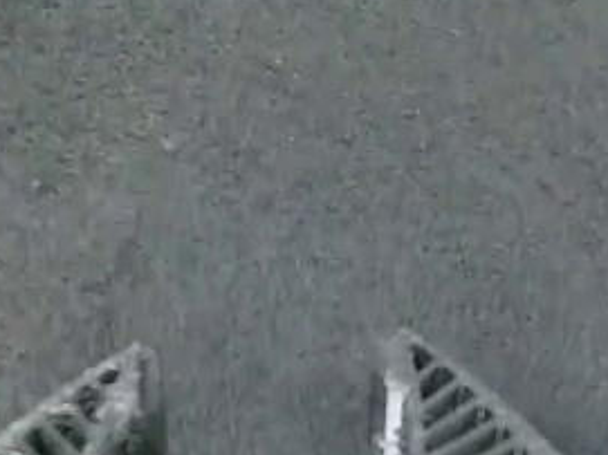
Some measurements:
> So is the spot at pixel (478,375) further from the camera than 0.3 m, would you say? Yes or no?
no
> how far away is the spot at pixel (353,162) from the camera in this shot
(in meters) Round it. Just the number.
0.20
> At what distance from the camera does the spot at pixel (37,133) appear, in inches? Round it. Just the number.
8
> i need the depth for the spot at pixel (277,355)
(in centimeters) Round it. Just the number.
18
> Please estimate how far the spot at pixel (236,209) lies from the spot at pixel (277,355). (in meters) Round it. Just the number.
0.03
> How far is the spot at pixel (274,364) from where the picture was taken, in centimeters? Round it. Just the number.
18
